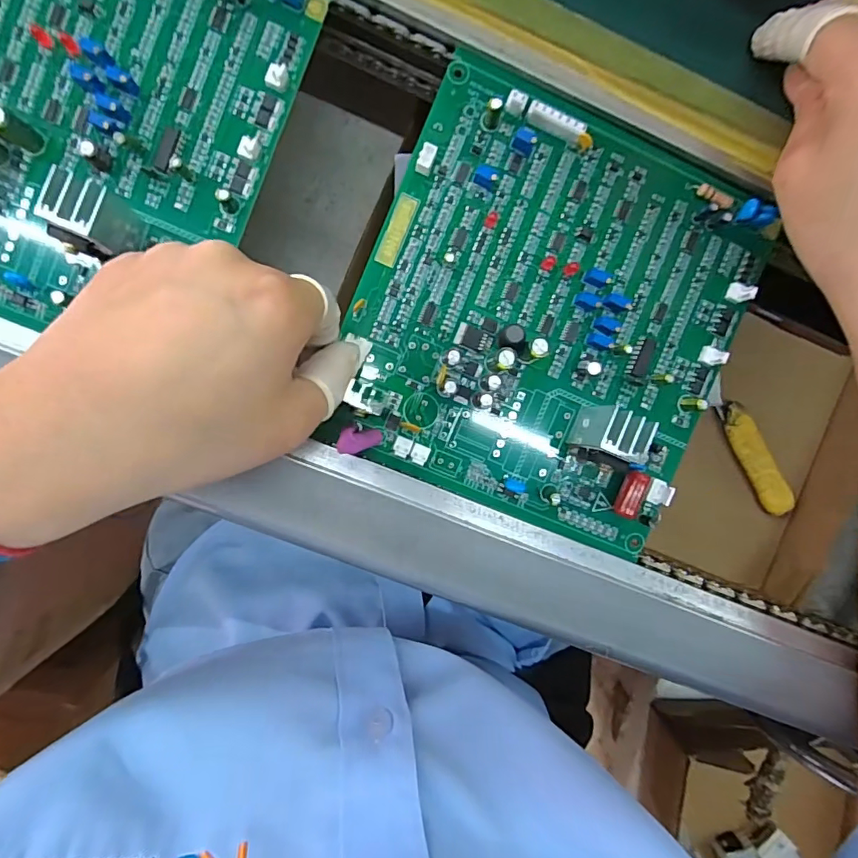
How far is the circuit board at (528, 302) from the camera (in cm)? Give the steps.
Edge pixels: (618, 124), (467, 498)
True span ≈ 18.9 cm
Span in the image = sqrt((618 - 467)^2 + (498 - 124)^2) = 403 px
Focal length ≈ 500 px
Depth = focal length * true span / span in the image = 500 * 18.9 / 403 = 23.4 cm
